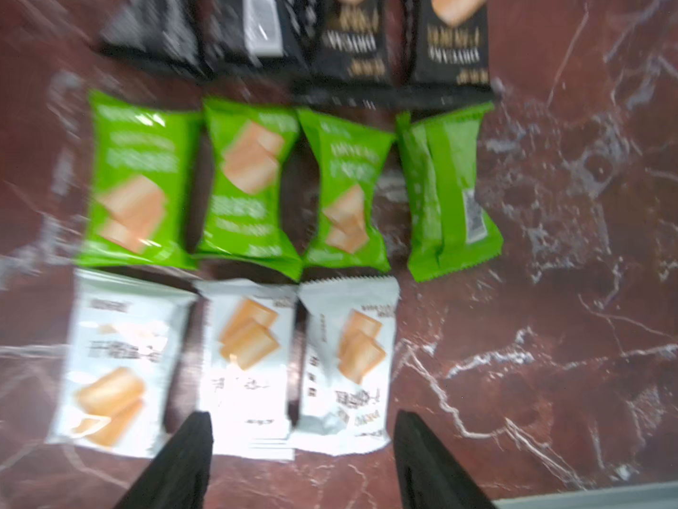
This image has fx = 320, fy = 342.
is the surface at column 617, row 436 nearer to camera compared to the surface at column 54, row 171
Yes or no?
no

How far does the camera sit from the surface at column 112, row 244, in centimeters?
~13.3 centimetres

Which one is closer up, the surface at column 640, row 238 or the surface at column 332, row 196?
the surface at column 332, row 196

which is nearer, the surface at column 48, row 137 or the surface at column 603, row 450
the surface at column 48, row 137

